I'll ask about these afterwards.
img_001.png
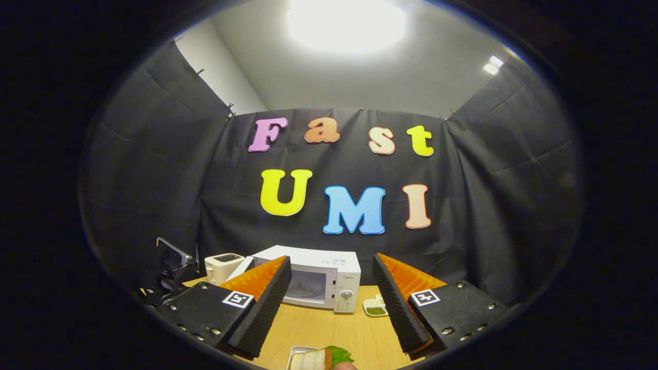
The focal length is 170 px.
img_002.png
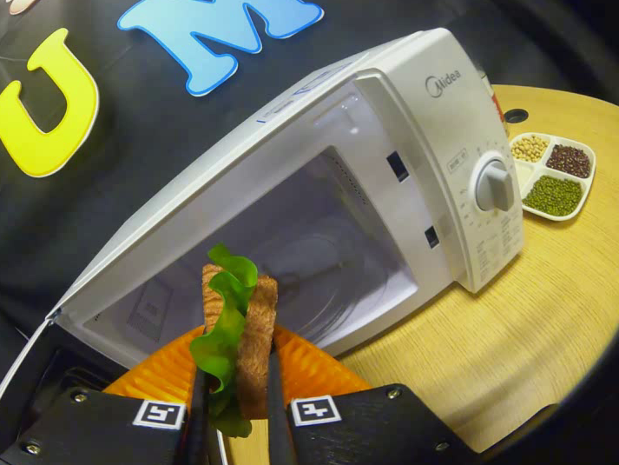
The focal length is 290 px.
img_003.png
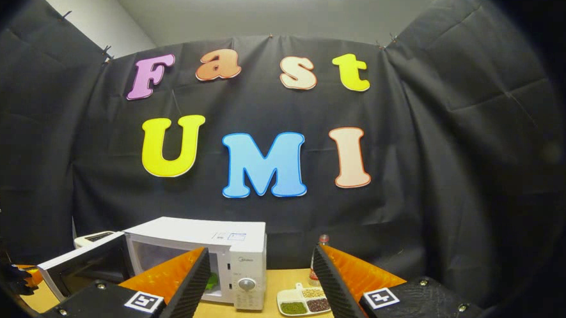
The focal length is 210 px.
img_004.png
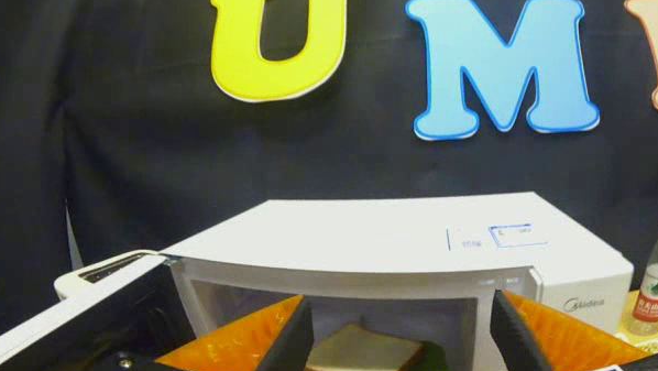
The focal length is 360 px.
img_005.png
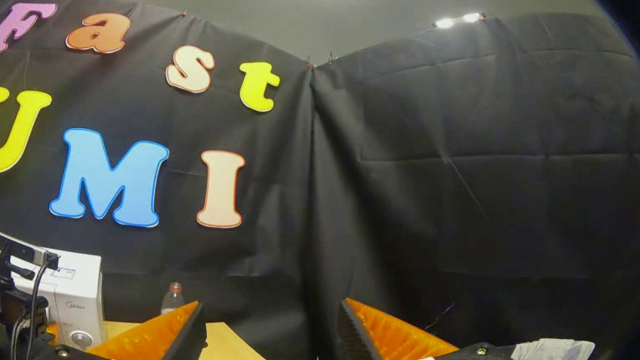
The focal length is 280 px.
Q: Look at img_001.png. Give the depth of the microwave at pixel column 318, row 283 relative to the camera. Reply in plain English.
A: In camera coordinates, the microwave at pixel column 318, row 283 has a depth of 52.8 cm.
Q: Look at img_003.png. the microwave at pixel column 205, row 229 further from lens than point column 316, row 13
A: No
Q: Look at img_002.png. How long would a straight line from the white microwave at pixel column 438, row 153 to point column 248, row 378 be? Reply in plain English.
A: distance from the white microwave at pixel column 438, row 153 to point column 248, row 378 is roughly 17.0 cm
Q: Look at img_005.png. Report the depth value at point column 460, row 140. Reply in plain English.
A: The estimated depth of point column 460, row 140 from the camera is 77.6 cm.
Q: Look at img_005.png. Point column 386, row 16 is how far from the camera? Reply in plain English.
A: The image puts point column 386, row 16 at a depth of 178.2 cm.
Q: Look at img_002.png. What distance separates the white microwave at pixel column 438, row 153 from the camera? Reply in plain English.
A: The white microwave at pixel column 438, row 153 lies at roughly 15.5 cm from the camera.
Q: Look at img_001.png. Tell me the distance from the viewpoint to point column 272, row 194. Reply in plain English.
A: The range from the camera to point column 272, row 194 is 93.6 cm.
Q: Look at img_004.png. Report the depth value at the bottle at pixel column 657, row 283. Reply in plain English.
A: By my estimate, the bottle at pixel column 657, row 283 is 31.2 cm from the camera.
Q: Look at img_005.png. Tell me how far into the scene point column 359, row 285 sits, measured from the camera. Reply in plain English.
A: Point column 359, row 285 has a depth from the camera of 89.9 cm.
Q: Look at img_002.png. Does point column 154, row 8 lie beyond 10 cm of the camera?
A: Yes
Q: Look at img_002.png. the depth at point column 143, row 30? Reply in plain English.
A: The distance from the camera to point column 143, row 30 is 31.8 cm.
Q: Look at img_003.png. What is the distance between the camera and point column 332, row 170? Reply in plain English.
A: Point column 332, row 170 is at a depth of 85.3 cm.
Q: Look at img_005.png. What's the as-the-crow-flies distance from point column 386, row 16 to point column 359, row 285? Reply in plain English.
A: In the real scene, point column 386, row 16 and point column 359, row 285 are separated by 217.1 cm, point to point.
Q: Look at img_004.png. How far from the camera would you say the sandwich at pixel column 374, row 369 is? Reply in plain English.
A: The camera is separated from the sandwich at pixel column 374, row 369 by 32.9 cm.
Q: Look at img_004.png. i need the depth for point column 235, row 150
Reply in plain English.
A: From where the picture was taken, point column 235, row 150 is about 65.0 cm away.
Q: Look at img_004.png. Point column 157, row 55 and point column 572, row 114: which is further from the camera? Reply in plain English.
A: Between point column 157, row 55 and point column 572, row 114, the object deeper in the scene is point column 157, row 55.
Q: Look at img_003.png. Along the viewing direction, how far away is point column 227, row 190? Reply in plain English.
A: Along the camera's viewing axis, point column 227, row 190 is 79.5 cm out.
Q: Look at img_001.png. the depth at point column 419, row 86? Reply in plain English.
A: The depth of point column 419, row 86 is 161.9 cm.
